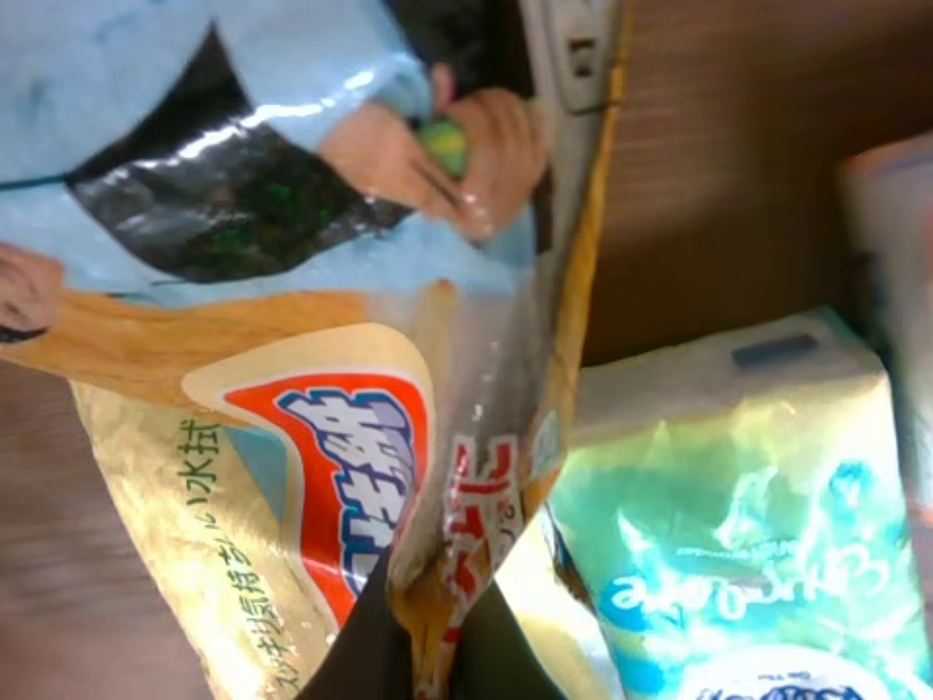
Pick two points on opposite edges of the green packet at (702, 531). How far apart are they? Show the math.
Actual size ≈ 5.4 cm
Endpoints: (563, 554), (903, 500)
Apparent size = √((903 − 563)² + (554 − 500)²) = 344 px
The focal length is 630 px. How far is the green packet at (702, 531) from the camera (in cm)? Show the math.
Depth = focal length × actual size / apparent size = 630 × 5.4 / 344 = 9.9 cm
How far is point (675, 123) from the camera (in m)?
0.102
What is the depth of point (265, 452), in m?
0.131
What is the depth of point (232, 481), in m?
0.135
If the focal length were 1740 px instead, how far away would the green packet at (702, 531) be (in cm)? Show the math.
Depth = focal length × actual size / apparent size = 1740 × 5.4 / 344 = 27.3 cm
